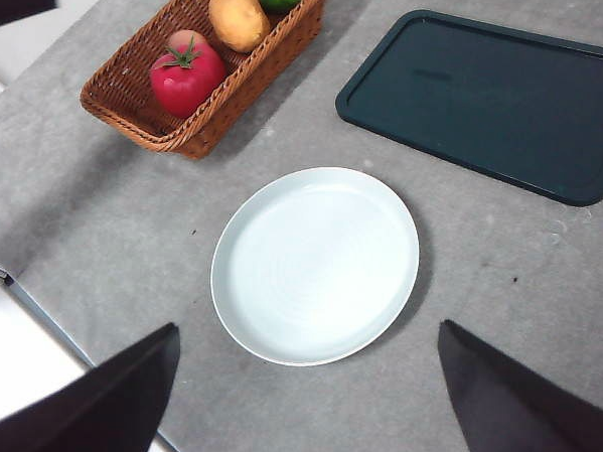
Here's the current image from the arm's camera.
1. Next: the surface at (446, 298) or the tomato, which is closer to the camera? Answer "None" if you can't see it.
the surface at (446, 298)
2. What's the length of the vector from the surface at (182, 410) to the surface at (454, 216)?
0.278 metres
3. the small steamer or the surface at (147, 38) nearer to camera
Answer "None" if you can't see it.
None
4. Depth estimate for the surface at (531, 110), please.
0.405 metres
